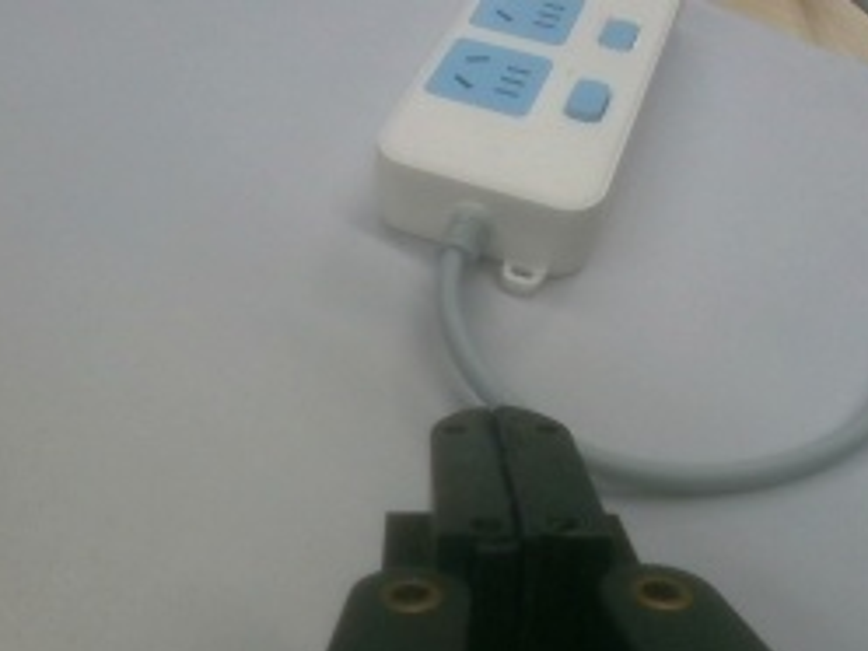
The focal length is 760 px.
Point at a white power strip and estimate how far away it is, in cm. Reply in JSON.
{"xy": [505, 131], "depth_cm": 23.1}
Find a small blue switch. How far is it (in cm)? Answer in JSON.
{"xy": [589, 96], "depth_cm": 23.8}
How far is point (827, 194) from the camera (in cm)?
26.5
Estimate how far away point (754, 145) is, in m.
0.28
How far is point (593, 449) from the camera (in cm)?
19.4
